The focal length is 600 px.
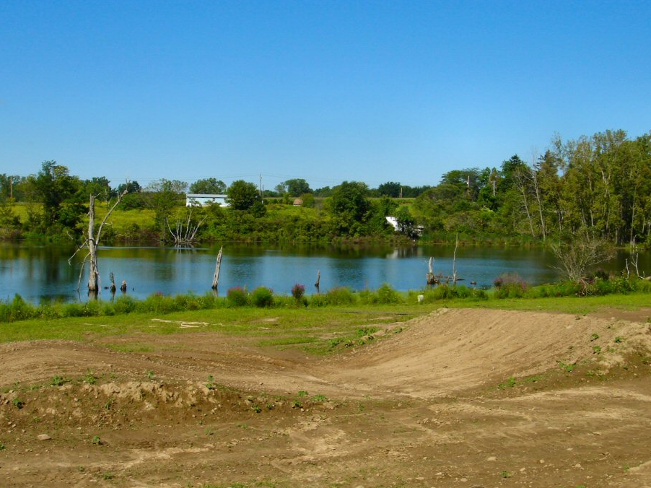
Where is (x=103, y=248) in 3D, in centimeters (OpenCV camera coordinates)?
(-2619, 57, 7113)

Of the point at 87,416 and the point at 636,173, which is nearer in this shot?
the point at 87,416

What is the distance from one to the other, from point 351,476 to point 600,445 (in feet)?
13.7

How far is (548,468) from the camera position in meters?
8.78

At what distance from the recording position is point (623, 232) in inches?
2884

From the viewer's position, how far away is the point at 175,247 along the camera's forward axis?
78681 mm

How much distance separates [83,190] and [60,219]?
15823 millimetres

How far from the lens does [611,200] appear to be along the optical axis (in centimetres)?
6999

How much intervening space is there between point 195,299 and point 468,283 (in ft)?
76.4

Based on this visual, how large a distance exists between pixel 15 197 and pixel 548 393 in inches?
844

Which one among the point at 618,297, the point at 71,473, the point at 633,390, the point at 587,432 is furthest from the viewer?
the point at 618,297

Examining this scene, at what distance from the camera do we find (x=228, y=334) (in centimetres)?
2046

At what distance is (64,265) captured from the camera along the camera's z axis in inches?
1959

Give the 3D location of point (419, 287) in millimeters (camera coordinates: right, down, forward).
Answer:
(6599, 3064, 41915)

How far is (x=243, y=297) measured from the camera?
27807 mm

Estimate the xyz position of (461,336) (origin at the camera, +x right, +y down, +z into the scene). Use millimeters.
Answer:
(4098, 2796, 18007)

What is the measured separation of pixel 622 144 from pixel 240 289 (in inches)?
2446

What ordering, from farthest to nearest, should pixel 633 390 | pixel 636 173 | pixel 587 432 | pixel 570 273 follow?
1. pixel 636 173
2. pixel 570 273
3. pixel 633 390
4. pixel 587 432

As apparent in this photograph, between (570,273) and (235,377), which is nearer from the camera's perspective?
(235,377)

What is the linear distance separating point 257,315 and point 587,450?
55.4 ft

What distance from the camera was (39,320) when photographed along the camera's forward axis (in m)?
23.5

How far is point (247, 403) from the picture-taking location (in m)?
11.8

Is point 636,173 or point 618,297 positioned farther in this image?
point 636,173
